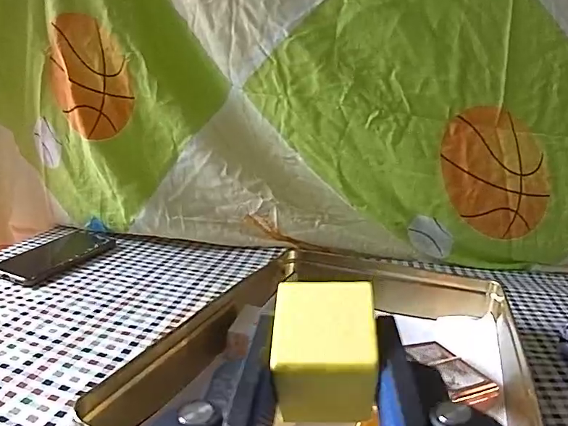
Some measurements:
On the image's horizontal axis, does the yellow block seen at (323, 357) fall left or right of the dark phone? Format: JSON
Answer:
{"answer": "right"}
Is the yellow block seen at (323, 357) narrow enough to grasp if the fingers open to 5 cm? Format: JSON
Answer:
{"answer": true}
Compared with the yellow block seen at (323, 357), is the dark phone closer to the camera or farther from it? Format: JSON
Answer:
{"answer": "farther"}
